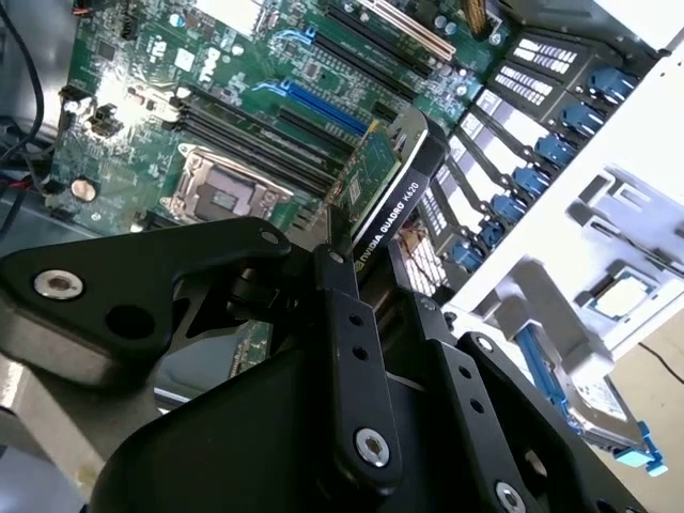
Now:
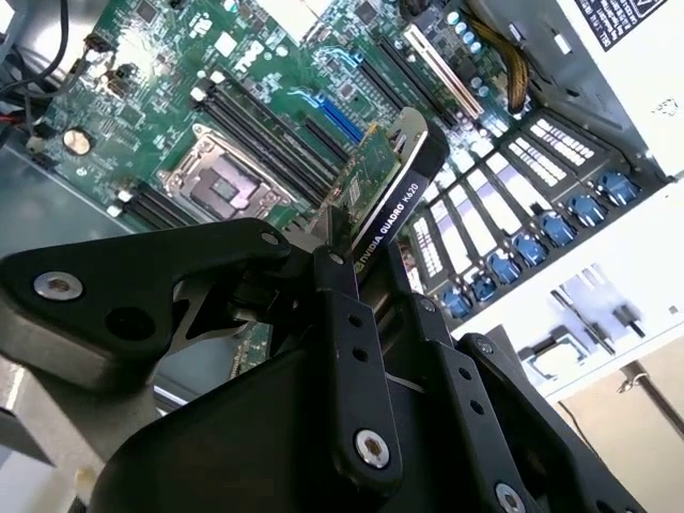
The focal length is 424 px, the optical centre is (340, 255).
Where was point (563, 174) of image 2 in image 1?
[549, 88]
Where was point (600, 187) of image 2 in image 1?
[591, 90]
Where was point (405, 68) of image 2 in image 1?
[362, 30]
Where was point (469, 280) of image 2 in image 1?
[476, 229]
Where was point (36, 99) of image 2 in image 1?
[38, 161]
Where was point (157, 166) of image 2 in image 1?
[158, 194]
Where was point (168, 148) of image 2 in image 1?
[163, 174]
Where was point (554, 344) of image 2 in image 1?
[613, 282]
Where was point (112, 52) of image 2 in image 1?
[90, 99]
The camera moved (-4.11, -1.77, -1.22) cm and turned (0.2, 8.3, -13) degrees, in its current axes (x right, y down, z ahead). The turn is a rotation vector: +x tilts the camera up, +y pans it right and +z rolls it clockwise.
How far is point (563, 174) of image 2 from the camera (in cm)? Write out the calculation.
Match in image 1: (549, 88)
Lens distortion: small
With the camera's turn undone = (549, 88) rotated by (-0.2, -8.3, 13) degrees = (507, 141)
Parallax in x = 507 - 563 = -56 px
Pixels from centre = 507 - 340 = 167 px
Depth = (focal length * move right - pixels from centre * move ahead) / parallax = (424 * (-4.11) - 167 * (-1.22)) / (-56) = (-1742.64 - (-203.74)) / (-56) = -1538.9 / (-56) = 27.5 cm
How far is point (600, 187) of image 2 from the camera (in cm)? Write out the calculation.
Match in image 1: (591, 90)
Lens distortion: small
With the camera's turn undone = (591, 90) rotated by (-0.2, -8.3, 13) degrees = (542, 153)
Parallax in x = 542 - 600 = -58 px
Pixels from centre = 542 - 340 = 202 px
Depth = (focal length * move right - pixels from centre * move ahead) / parallax = (424 * (-4.11) - 202 * (-1.22)) / (-58) = (-1742.64 - (-246.44)) / (-58) = -1496.2 / (-58) = 25.8 cm
